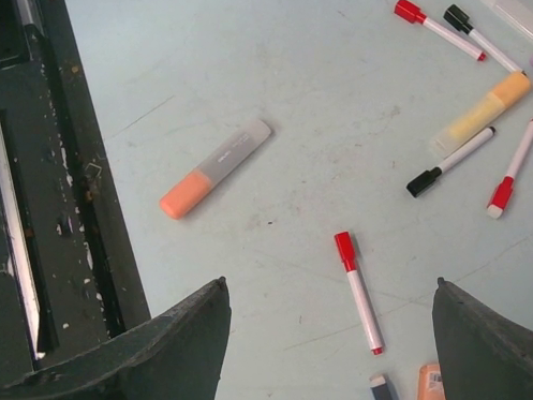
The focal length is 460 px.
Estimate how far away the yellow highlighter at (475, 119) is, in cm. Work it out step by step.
True size ≈ 11.5 cm
Opposite edges: (437, 151), (526, 77)
Apparent size = √((526 − 437)² + (151 − 77)²) = 116 px
Depth = focal length × true size / apparent size = 460 × 11.5 / 116 = 45.6 cm
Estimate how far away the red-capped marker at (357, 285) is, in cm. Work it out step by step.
True size ≈ 10.4 cm
Opposite edges: (340, 232), (379, 353)
Apparent size = √((379 − 340)² + (353 − 232)²) = 127 px
Depth = focal length × true size / apparent size = 460 × 10.4 / 127 = 37.7 cm
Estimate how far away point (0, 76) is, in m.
0.432
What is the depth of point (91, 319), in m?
0.374
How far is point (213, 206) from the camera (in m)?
0.408
